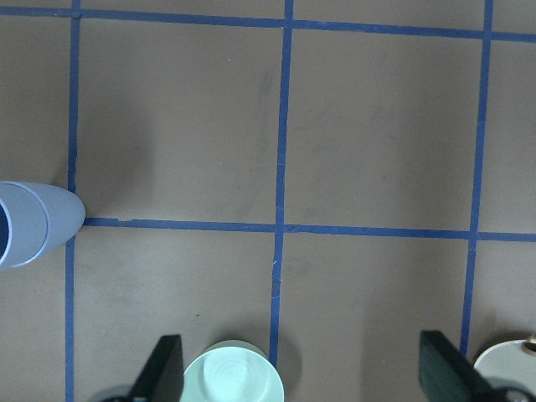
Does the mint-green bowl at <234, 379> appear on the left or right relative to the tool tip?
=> left
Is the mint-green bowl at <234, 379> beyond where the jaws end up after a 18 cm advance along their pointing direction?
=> yes
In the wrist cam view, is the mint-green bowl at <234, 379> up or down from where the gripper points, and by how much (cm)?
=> 19.1 cm down
